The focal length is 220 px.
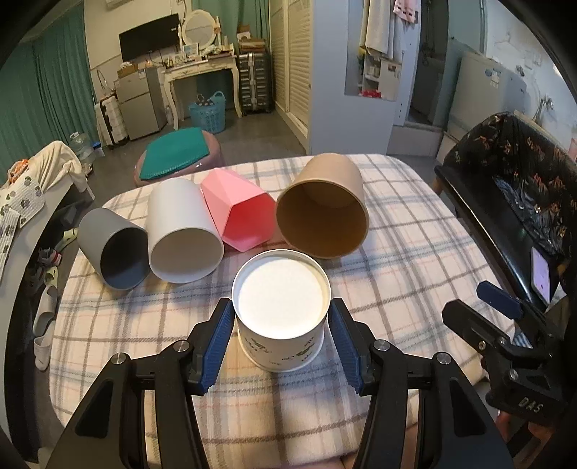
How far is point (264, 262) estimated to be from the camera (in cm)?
12.7

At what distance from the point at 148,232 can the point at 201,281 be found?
72 mm

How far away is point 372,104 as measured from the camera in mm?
1097

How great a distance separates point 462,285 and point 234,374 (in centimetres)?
25.6

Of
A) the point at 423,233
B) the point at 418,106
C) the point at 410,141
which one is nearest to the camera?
the point at 423,233

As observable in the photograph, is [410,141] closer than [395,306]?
No

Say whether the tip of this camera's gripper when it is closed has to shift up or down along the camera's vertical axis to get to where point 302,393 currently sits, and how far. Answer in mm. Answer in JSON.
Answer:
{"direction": "down", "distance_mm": 77}

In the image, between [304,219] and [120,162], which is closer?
[304,219]

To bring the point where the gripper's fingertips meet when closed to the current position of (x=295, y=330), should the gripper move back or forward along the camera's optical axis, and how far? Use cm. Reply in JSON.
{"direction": "back", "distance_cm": 3.1}

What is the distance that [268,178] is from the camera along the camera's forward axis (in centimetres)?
31.9

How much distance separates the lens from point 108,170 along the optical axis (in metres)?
1.54

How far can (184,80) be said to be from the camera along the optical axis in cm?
176.4

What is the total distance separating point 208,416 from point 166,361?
0.366ft

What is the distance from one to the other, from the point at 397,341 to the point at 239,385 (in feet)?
0.46

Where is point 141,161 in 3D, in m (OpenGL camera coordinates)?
(-0.398, 0.246, -0.510)

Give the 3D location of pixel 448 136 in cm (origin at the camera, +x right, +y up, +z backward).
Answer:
(137.5, 90.8, -125.8)

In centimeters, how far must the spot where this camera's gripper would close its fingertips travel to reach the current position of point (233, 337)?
7.2

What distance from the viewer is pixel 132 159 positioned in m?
1.59

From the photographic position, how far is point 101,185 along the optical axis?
135.3cm

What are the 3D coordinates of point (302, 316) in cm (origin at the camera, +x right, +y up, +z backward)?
(1.1, -3.4, -10.4)

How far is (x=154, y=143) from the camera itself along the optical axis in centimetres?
57.6

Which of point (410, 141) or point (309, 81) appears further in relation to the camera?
point (410, 141)

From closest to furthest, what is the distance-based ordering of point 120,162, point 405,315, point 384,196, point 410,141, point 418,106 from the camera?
point 405,315 → point 384,196 → point 410,141 → point 120,162 → point 418,106

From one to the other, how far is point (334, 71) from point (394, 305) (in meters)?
1.28

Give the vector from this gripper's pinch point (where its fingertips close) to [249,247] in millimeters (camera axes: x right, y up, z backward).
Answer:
(-33, 34, -101)

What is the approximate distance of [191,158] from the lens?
18.69 inches

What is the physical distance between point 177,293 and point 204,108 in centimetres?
183.9
